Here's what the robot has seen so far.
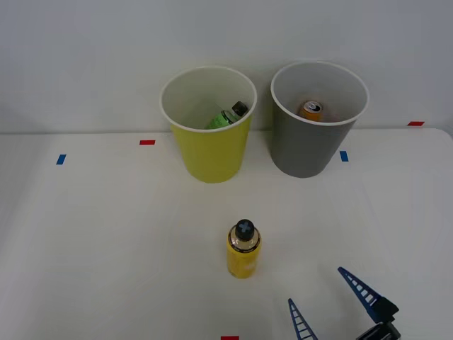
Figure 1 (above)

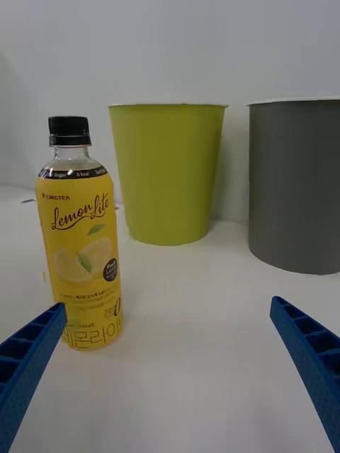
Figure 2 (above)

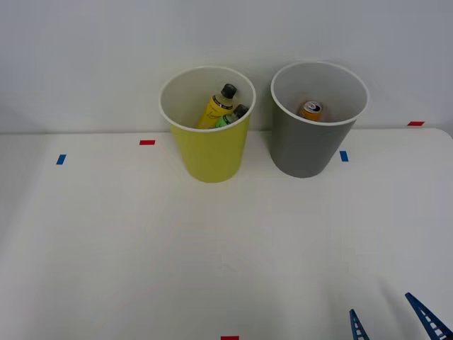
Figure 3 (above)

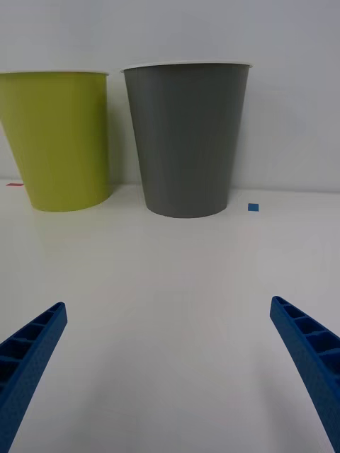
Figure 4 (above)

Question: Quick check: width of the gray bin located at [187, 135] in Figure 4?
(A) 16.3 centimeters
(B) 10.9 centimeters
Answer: (A)

